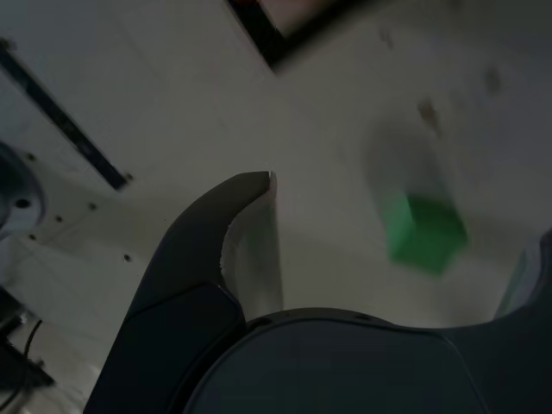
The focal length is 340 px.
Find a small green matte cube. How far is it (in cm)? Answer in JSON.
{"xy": [426, 230], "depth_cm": 22.4}
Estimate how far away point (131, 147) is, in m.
0.29
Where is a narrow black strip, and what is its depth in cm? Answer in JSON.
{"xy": [92, 157], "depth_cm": 30.4}
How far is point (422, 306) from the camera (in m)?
0.31
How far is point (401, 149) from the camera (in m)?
0.24
